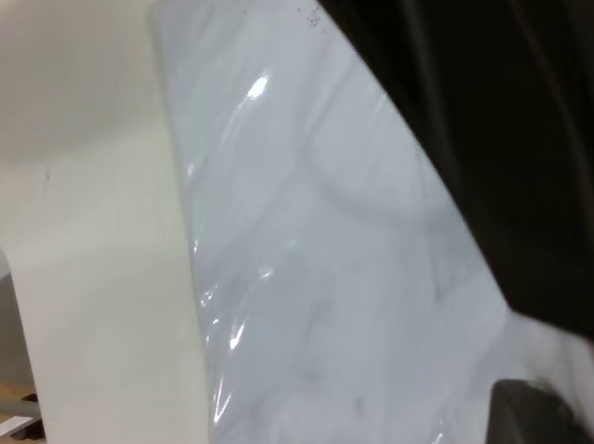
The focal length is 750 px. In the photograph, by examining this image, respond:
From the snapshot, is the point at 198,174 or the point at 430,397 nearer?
the point at 430,397

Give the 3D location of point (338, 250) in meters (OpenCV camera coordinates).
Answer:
(0.016, 0.011, 0.295)

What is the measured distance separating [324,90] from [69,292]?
0.499 ft

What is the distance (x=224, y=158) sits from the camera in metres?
0.332

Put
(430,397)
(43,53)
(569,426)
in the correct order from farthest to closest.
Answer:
(43,53)
(430,397)
(569,426)

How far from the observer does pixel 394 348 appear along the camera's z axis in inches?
10.81

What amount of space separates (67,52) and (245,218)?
156 millimetres

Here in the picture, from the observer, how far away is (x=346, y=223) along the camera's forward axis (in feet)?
0.974

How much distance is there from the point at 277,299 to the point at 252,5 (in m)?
0.140

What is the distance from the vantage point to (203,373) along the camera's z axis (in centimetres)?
30.8

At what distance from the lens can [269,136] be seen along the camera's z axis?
1.065ft

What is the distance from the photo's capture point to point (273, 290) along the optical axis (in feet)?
0.995

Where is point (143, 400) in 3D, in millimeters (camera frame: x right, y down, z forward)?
(-65, 76, 317)

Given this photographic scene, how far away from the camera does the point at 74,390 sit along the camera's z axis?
334 millimetres

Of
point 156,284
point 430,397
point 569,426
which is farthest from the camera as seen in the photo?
point 156,284

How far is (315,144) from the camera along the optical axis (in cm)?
31.3

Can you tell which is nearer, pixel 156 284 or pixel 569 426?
pixel 569 426

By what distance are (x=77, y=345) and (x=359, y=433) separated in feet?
0.467

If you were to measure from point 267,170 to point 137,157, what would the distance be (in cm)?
7.3

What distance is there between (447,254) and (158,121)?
15.7cm

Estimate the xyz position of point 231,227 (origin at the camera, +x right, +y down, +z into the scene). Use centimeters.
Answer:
(-2.8, 0.2, 32.1)

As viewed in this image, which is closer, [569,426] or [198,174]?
[569,426]

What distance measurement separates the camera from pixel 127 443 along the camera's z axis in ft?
1.031
